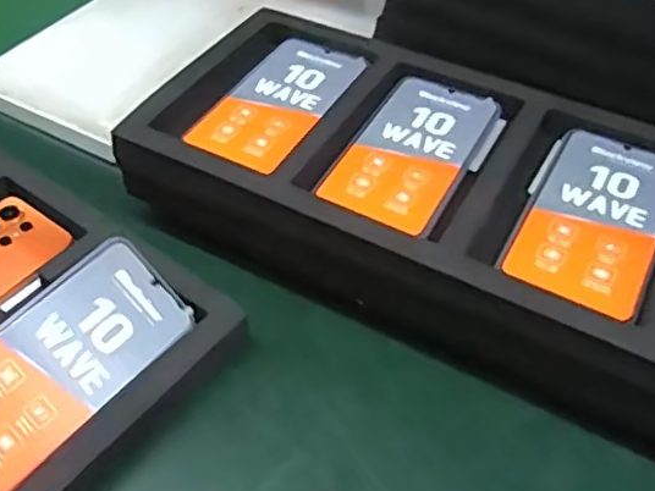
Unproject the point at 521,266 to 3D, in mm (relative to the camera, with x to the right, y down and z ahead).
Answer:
(112, 14, 446)

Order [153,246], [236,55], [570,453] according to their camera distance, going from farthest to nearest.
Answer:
[236,55]
[153,246]
[570,453]

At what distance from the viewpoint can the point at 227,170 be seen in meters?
0.47

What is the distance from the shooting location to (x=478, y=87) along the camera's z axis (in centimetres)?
58.0

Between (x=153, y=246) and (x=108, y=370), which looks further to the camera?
(x=153, y=246)

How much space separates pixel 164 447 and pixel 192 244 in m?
0.17

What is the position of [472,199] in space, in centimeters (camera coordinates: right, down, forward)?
(9.0, -2.8, 47.8)

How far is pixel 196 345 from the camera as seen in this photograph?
16.79 inches

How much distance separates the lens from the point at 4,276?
0.47 m

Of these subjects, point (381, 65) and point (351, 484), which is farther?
point (381, 65)

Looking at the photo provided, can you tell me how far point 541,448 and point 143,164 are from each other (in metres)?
0.32

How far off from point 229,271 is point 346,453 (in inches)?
6.42

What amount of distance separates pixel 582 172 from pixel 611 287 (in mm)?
107

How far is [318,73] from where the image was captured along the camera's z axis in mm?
574

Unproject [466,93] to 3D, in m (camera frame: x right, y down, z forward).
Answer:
(0.102, -0.115, 0.575)

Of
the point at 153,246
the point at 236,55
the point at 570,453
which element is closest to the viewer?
the point at 570,453

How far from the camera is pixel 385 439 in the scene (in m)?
0.43

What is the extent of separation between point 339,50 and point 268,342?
27.0cm

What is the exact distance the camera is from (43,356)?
387mm

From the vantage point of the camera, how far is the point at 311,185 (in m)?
0.48

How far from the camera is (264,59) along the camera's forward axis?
58.2cm

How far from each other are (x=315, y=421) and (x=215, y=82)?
0.28m

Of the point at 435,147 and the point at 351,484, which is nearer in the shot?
the point at 351,484
